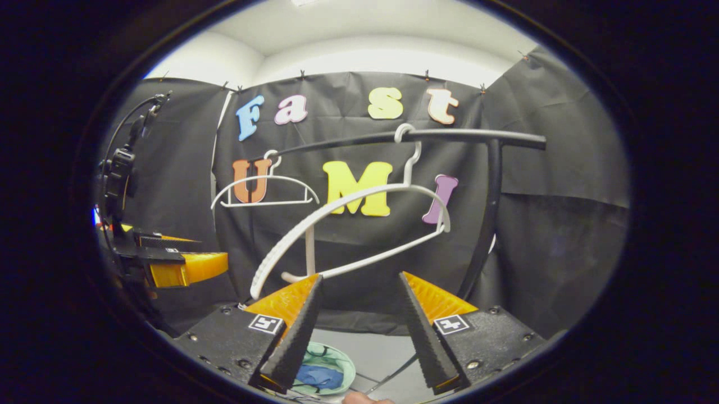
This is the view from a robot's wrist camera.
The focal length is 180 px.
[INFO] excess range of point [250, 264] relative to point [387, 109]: 129 millimetres
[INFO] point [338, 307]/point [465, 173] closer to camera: Point [465, 173]
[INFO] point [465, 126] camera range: 812 millimetres
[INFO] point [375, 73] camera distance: 838 millimetres
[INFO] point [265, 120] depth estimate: 905 millimetres
